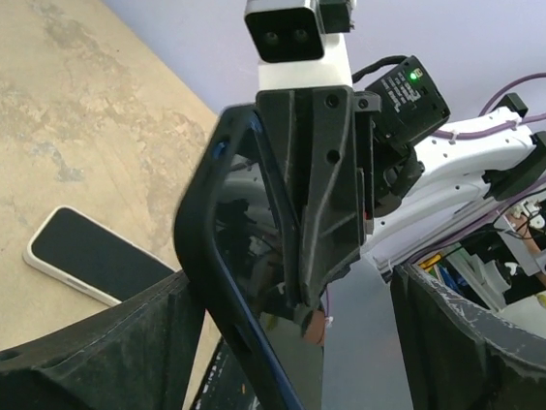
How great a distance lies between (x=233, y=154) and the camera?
13.3 cm

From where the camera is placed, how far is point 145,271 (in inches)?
18.34

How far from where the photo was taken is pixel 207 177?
0.12m

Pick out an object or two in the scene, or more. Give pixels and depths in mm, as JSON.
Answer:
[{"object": "phone", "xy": [239, 258], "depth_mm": 134}]

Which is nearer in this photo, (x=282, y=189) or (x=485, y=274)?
(x=282, y=189)

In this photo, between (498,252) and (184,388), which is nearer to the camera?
(184,388)

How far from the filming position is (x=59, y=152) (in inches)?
19.45

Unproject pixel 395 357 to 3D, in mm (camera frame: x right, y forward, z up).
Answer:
(227, 747, -281)

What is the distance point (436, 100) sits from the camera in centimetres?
29.6

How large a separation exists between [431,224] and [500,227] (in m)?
0.14

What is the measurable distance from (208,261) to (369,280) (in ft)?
2.53

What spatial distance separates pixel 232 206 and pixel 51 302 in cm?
32.7

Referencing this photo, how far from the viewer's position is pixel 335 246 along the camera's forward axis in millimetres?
242

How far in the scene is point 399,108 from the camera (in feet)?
0.99

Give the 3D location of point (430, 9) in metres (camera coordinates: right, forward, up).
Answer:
(0.256, 0.647, 0.319)

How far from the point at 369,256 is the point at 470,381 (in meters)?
0.86

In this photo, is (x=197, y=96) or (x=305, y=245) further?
(x=197, y=96)

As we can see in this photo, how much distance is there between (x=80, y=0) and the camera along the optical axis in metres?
0.69
